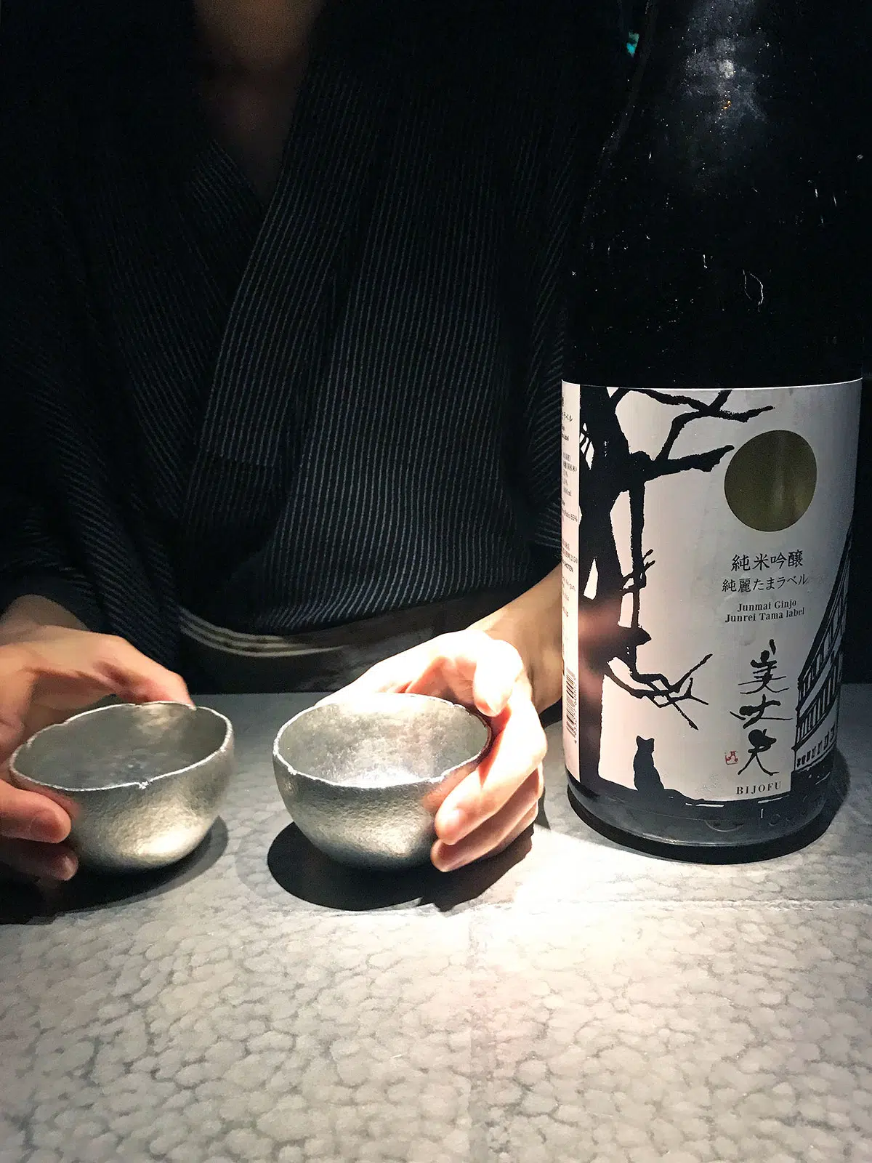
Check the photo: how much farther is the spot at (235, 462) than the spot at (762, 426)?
About 183 mm.
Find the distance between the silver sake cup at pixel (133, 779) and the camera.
About 468 mm.
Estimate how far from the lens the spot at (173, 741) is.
About 481 mm.
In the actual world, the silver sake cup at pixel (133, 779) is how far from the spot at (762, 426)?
About 255 mm.
